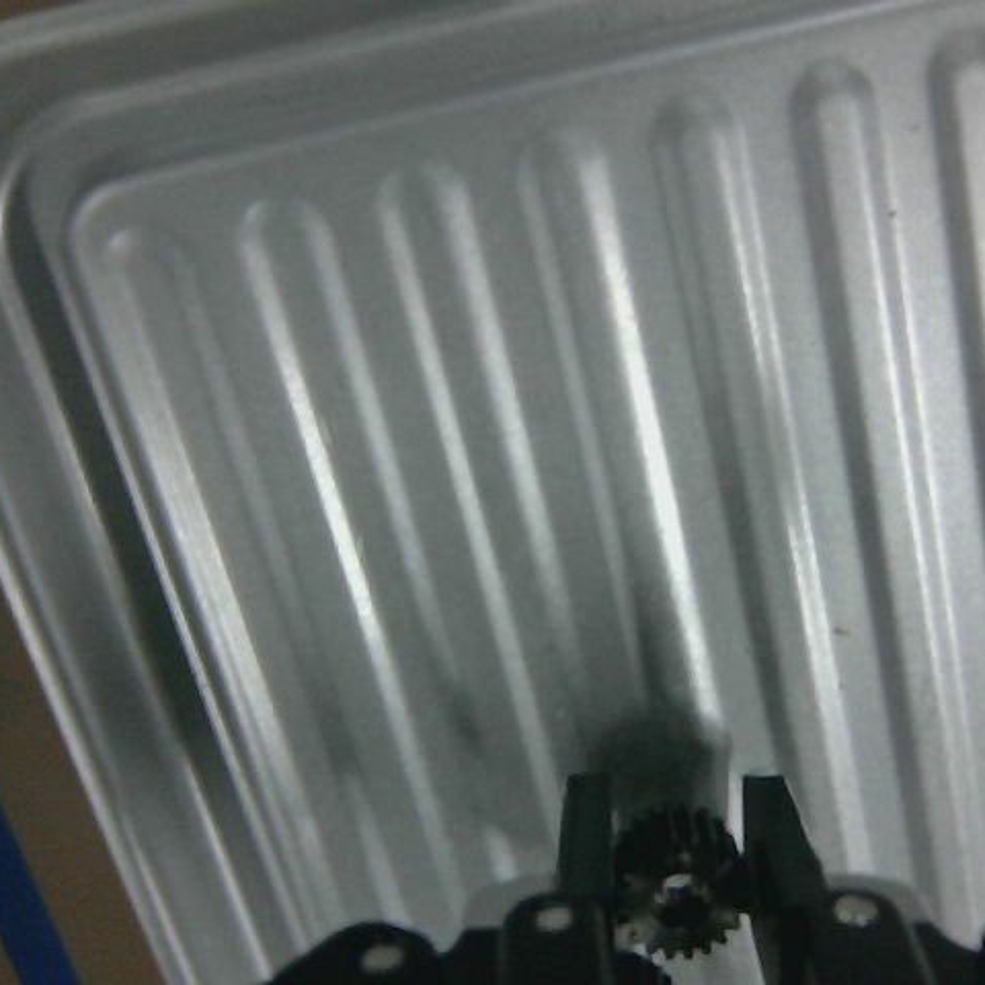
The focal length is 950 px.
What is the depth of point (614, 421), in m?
0.147
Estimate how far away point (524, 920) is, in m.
0.109
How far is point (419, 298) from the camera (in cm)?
14.1
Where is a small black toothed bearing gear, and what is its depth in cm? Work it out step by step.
Pixel: (676, 856)
Edge pixels: (618, 881), (731, 881)
Size in pixels = 731 - 618 = 113 px
Physical size: about 1.5 cm
Distance from the camera = focal length * physical size / size in pixels = 950 * 1.5 / 113 = 12.6 cm
